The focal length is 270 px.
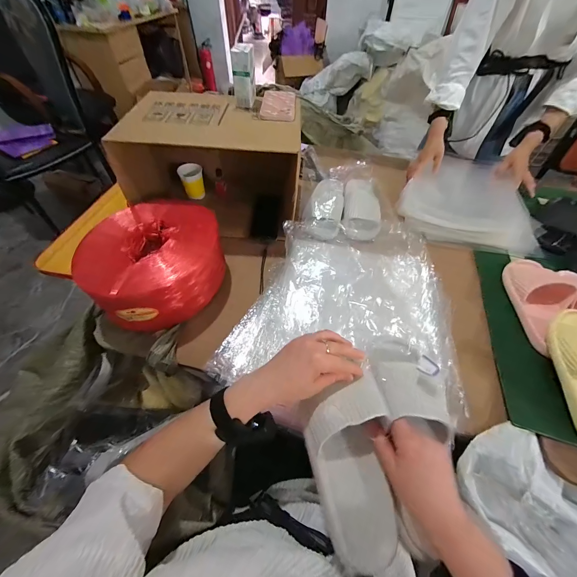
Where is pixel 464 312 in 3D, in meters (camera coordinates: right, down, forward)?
(0.387, 0.053, 0.590)

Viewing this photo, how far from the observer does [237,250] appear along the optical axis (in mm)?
697

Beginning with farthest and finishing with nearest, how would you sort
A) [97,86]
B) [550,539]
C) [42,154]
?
[97,86] → [42,154] → [550,539]

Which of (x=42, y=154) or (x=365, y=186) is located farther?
(x=42, y=154)

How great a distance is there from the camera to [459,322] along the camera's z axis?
1.883 ft

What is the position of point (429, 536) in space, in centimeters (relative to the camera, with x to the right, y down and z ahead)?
(15.5, 27.2, 29.3)

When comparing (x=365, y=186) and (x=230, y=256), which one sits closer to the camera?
(x=230, y=256)

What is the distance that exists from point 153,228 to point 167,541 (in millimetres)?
529

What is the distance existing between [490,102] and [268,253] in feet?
2.987

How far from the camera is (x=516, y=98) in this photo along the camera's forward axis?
86.0cm

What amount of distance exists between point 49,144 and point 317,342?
1.928 metres

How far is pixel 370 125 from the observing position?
8.118 ft

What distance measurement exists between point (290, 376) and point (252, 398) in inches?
2.24

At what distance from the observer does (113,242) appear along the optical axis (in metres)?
0.528

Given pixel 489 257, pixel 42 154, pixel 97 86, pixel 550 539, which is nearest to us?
pixel 550 539

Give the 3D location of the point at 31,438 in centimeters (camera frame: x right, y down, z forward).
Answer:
(-47.3, 27.6, 49.2)

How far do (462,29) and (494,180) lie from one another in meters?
0.437

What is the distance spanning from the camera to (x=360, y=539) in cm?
31.2

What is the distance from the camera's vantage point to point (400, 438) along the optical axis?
334 mm

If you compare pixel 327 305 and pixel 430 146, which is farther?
pixel 430 146

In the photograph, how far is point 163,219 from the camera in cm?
58.2

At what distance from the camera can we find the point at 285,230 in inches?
21.70

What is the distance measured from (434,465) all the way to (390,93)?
2578mm
